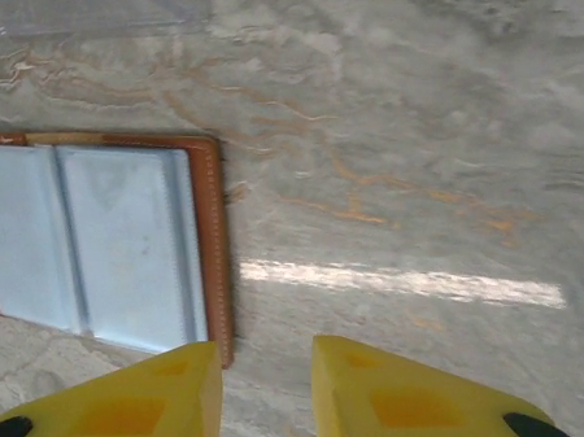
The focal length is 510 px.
L/R offset from the fingertips to the card holder near <85, 241> (inches) ... 3 left
gripper approach offset of the card holder near <85, 241> (inches) ... 5
